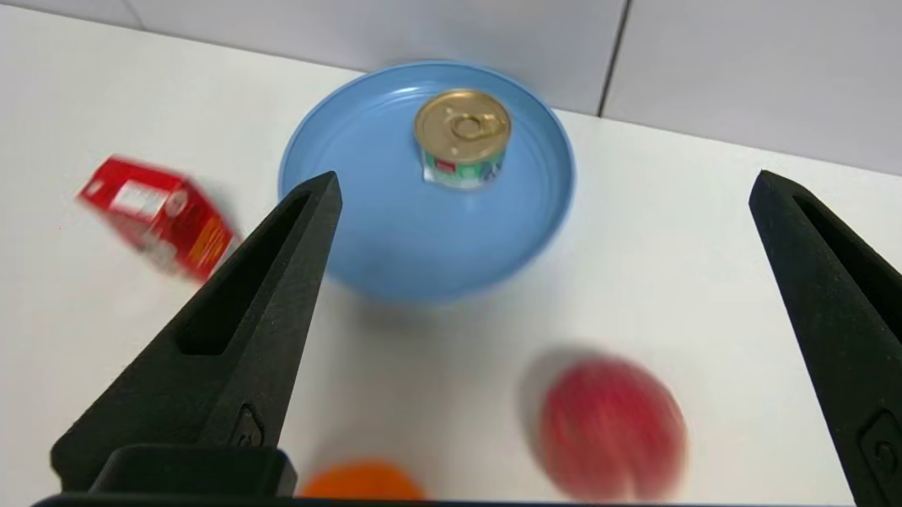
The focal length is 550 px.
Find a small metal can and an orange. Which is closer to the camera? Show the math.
Small metal can: at (464, 121), depth: about 37.5 cm
Orange: at (370, 479), depth: about 26.7 cm
Comparison: 26.7 < 37.5
Closer: orange
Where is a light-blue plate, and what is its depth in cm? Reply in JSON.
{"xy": [434, 241], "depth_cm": 36.9}
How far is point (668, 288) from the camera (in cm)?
35.9
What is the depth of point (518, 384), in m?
0.323
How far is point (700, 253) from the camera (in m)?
0.374
